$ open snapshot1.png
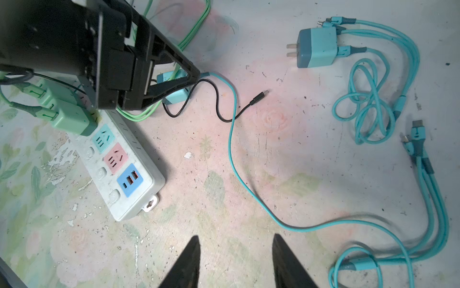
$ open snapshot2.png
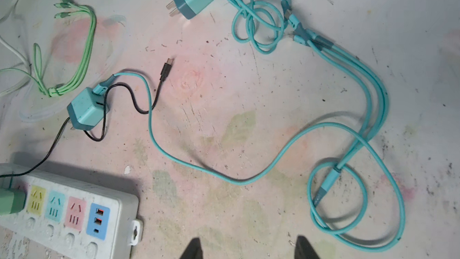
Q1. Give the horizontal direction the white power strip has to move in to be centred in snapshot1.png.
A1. Right

